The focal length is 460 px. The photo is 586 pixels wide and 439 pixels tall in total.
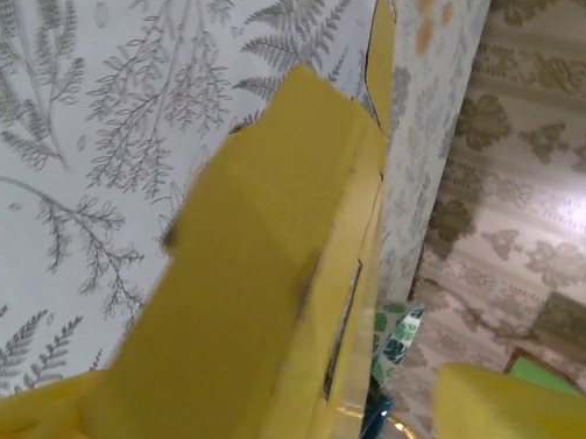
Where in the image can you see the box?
(253,313)

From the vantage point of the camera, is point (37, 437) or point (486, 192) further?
point (486, 192)

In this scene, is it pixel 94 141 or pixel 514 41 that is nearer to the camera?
pixel 94 141

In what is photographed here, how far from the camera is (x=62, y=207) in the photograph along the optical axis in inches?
6.91

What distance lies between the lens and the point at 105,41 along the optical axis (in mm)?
163

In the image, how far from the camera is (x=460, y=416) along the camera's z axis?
0.083 metres

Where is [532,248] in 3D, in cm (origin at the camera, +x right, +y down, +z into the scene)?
(29.4, 3.6, 56.9)

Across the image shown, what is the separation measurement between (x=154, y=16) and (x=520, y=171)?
1.584 feet

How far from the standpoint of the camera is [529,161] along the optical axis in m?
0.526

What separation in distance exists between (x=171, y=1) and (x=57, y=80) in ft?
0.185

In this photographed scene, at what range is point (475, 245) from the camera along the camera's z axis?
61.5 cm

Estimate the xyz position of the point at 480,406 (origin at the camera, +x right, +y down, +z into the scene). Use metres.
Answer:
(0.030, 0.031, 0.075)

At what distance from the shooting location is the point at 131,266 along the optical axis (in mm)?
218

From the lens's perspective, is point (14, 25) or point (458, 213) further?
point (458, 213)

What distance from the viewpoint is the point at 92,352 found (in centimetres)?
22.1

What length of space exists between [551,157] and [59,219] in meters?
0.508

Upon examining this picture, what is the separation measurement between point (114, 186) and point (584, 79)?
469 mm

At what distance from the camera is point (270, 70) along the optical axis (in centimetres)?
24.2
